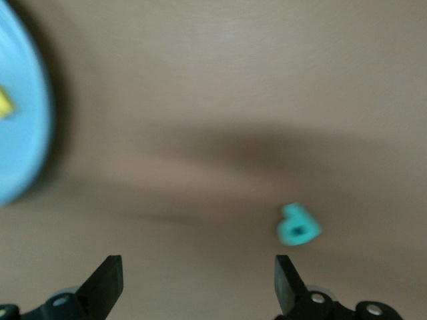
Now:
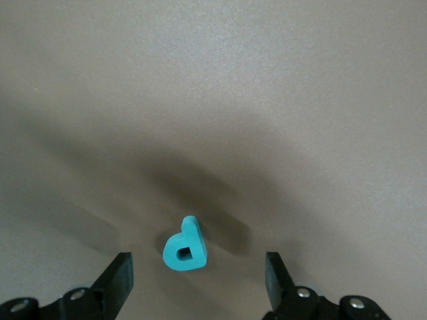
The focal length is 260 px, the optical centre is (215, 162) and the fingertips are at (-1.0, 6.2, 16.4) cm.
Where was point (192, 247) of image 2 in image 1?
[304, 225]
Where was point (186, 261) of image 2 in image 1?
[303, 235]
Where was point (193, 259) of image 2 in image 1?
[308, 232]
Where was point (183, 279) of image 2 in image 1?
[308, 249]
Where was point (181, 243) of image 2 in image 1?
[290, 225]
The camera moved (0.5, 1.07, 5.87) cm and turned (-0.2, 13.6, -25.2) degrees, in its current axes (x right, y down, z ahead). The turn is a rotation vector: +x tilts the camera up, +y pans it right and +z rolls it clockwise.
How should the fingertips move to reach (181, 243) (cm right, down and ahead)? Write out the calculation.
Same point in image 1: (290, 225)
Lens distortion: small, but the parallax is too slight for a reliable depth
Depth ≈ 15.5 cm
Right of the camera = (x - centre x) · depth / focal length = (181 - 215) · 15.5 / 260 = -2.0 cm
Down from the camera = (y - centre y) · depth / focal length = (243 - 162) · 15.5 / 260 = 4.8 cm
Offset = (right, down, depth) - fingertips = (-2.0, 4.8, 15.5) - (-1.0, 6.2, 16.4) = (-1.0, -1.4, -0.9) cm
Would closing now pinch that exact spot? maybe
